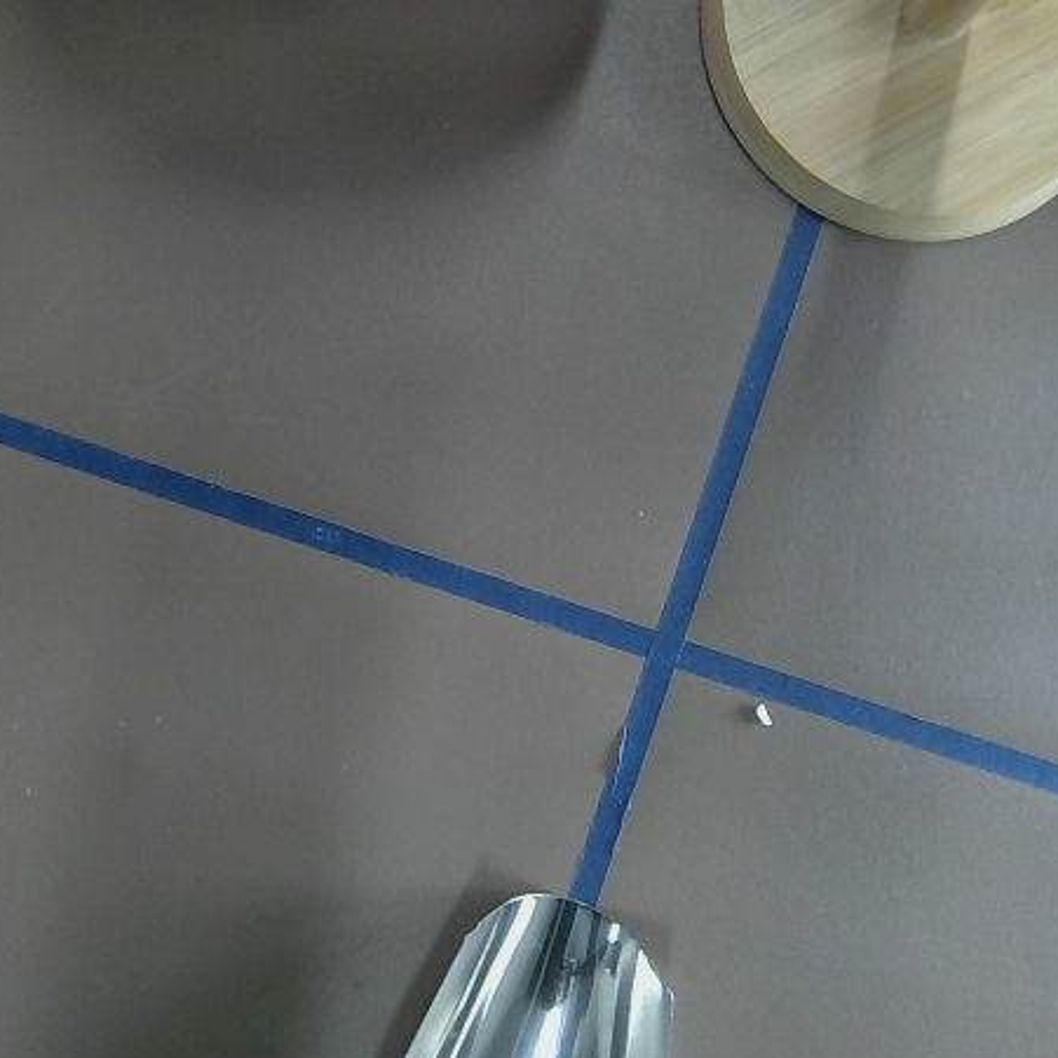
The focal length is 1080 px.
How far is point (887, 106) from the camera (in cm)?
36.3
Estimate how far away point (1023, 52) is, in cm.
36.6
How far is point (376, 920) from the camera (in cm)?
35.9
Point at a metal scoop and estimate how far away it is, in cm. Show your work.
Pixel: (547, 1019)
Endpoints: (430, 1009), (669, 1009)
Size in pixels = 669 - 430 = 239 px
Real size ≈ 7.9 cm
Distance from the camera = focal length * real size / size in pixels = 1080 * 7.9 / 239 = 35.7 cm
